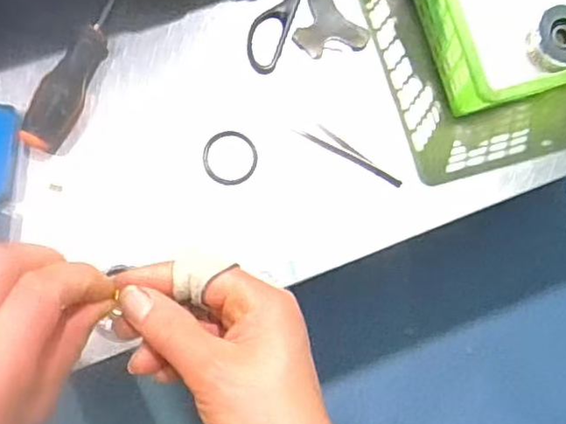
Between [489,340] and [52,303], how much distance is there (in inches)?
42.15

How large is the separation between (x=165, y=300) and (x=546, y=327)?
1.121m

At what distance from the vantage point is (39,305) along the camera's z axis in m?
0.256

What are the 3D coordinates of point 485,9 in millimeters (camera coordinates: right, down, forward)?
(187, -188, 569)

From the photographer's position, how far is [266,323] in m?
0.279

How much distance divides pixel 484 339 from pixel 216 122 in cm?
88.6

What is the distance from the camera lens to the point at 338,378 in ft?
3.822

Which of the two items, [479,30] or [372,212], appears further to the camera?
[479,30]

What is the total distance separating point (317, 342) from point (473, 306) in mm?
316

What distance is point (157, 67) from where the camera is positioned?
0.493 metres

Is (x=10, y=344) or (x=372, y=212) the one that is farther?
(x=372, y=212)

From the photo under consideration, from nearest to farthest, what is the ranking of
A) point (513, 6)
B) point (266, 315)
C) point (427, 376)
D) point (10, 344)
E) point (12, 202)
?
point (10, 344) < point (266, 315) < point (12, 202) < point (513, 6) < point (427, 376)

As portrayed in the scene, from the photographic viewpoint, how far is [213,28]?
1.641 ft

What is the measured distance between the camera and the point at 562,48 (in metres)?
0.481

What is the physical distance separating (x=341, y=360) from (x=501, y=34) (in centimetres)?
75.8

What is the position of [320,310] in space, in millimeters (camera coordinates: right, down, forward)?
(72, 190, 1178)

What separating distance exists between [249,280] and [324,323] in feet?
2.983

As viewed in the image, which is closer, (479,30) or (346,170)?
(346,170)

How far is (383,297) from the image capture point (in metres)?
1.195

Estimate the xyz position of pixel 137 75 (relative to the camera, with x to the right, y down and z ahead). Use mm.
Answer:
(-113, -106, 490)

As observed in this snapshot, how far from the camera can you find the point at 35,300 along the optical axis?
25.6cm

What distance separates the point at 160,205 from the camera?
0.470m

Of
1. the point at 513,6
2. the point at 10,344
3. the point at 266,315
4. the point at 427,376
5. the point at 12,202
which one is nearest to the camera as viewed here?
the point at 10,344
